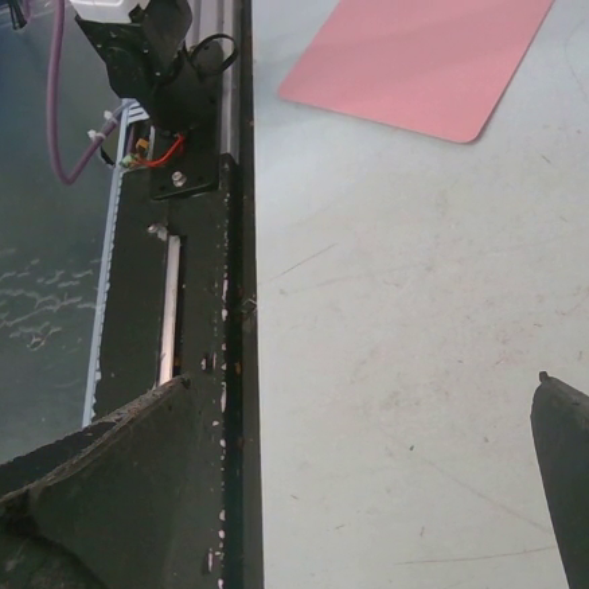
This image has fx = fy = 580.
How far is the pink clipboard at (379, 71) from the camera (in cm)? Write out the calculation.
Real size: about 22.3 cm
Endpoints: (292, 71), (514, 71)
Size in pixels = 514 - 292 = 222 px
Distance = focal length * real size / size in pixels = 580 * 22.3 / 222 = 58.3 cm
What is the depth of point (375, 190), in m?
0.510
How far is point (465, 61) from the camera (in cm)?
54.3
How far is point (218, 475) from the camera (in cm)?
43.6
